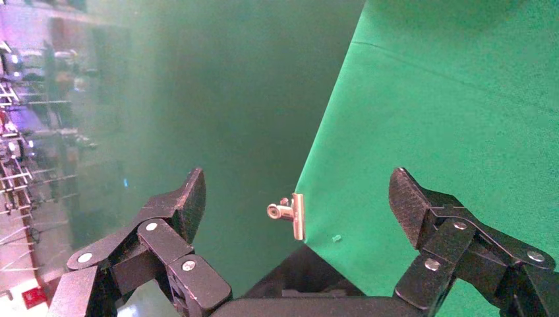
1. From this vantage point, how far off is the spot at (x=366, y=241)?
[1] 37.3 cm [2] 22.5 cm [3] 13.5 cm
1
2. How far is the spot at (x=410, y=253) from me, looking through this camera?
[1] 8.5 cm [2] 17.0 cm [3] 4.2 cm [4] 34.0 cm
4
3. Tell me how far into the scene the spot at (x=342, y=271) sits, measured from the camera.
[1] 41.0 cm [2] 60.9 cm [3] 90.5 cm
1
